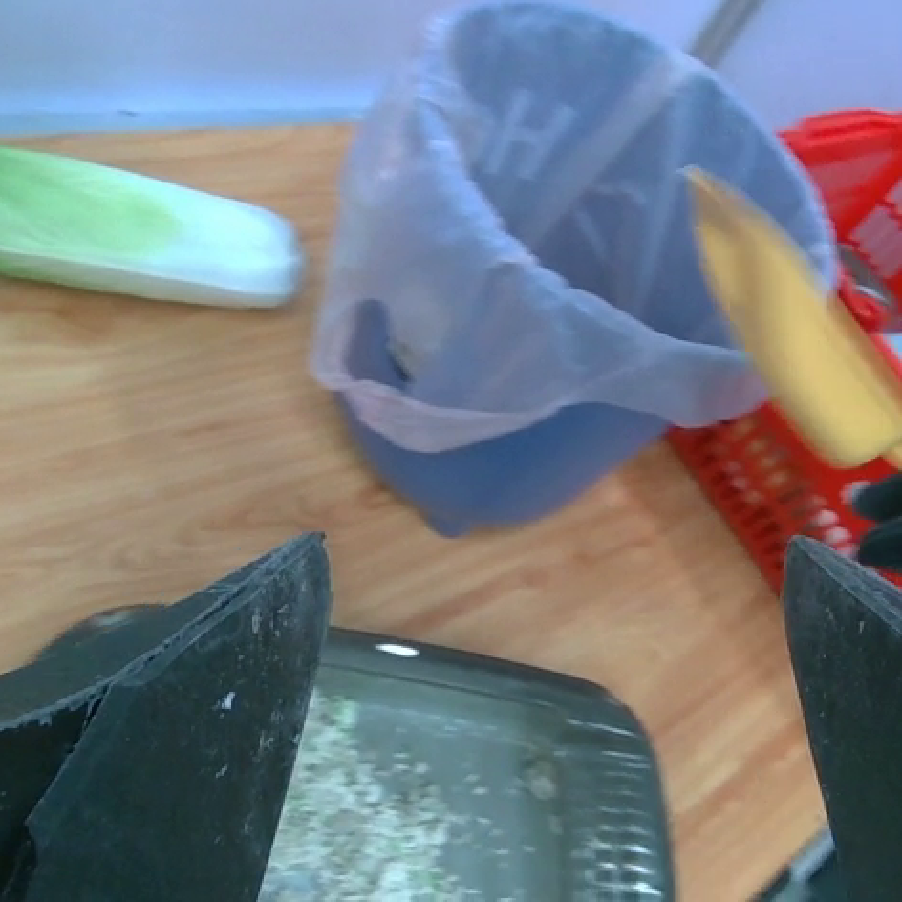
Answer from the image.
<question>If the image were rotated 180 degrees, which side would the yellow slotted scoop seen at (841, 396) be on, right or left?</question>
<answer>left</answer>
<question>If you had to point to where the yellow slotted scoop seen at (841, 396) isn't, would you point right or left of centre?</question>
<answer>left</answer>
